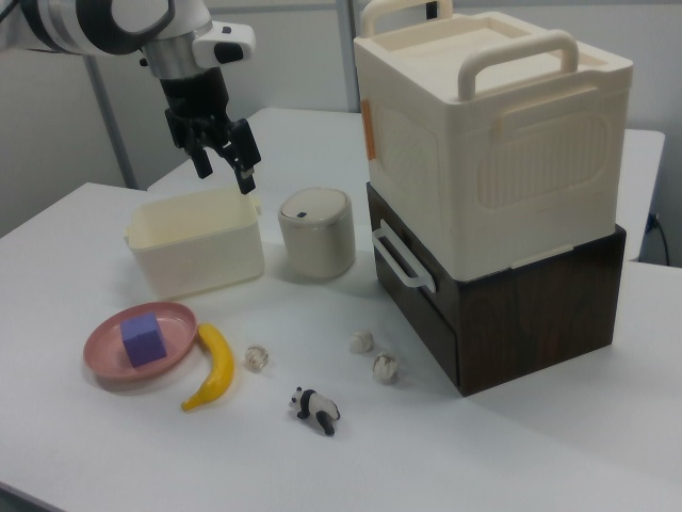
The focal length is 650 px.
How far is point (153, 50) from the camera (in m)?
0.741
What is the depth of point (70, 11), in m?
0.632
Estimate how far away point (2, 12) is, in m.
0.670
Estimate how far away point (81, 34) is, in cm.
64.4
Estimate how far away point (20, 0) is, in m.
0.672
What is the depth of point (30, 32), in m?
0.688
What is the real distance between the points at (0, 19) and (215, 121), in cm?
25.0
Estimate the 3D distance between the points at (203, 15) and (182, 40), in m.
0.039
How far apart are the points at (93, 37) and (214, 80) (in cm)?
16.9
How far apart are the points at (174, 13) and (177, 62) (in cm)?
5.5
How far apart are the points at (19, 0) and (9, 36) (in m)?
0.039
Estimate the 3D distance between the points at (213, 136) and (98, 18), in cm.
21.9
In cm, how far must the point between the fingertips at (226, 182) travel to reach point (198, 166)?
4.8
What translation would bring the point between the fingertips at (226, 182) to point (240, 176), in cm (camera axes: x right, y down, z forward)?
2.7, -0.3, -5.0
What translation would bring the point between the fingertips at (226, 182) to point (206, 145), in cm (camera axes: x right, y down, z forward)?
-1.9, -4.4, -4.3
